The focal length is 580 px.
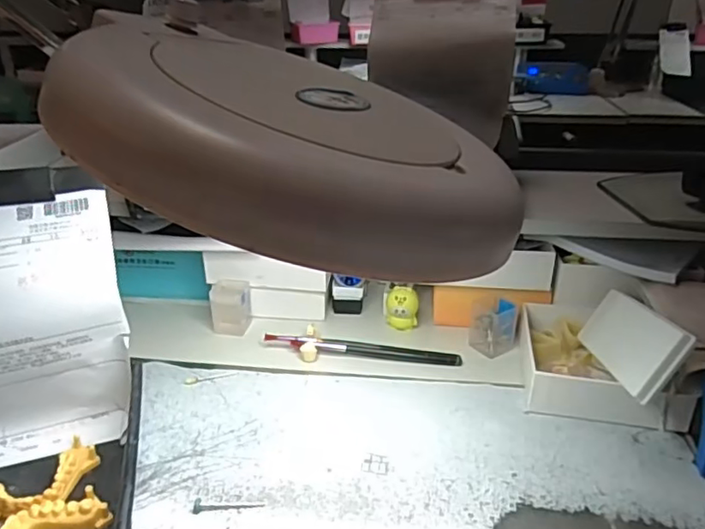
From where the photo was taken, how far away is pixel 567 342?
0.567 metres

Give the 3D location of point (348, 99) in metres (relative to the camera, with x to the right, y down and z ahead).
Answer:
(-0.002, -0.080, 0.281)

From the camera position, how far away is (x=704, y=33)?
1.913m

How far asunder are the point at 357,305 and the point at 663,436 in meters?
0.317

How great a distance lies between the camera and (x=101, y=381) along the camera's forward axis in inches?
17.87

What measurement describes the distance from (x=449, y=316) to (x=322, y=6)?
1.832 metres

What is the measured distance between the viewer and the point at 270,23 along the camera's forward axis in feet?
2.069

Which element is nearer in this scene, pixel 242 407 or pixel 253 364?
pixel 242 407

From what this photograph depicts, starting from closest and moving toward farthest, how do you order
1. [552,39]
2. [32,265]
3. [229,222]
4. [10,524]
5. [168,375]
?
[229,222], [10,524], [32,265], [168,375], [552,39]

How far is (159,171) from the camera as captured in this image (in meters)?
0.190

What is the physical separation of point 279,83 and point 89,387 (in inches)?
12.40

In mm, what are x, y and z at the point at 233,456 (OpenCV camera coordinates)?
(-93, 150, 453)

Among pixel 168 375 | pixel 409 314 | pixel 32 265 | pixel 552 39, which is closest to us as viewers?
pixel 32 265

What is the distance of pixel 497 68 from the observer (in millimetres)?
592

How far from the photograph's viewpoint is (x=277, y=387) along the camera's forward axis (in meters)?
0.531

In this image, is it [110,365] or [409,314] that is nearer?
[110,365]

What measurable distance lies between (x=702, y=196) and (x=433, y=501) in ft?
1.240

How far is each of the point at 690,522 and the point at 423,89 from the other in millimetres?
445

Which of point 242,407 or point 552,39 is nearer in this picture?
point 242,407

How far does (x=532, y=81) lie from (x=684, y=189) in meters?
1.469

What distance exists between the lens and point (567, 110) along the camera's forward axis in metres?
1.713

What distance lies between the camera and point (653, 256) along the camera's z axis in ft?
1.825

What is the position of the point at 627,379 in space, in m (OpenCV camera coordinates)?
(0.208, 0.087, 0.445)
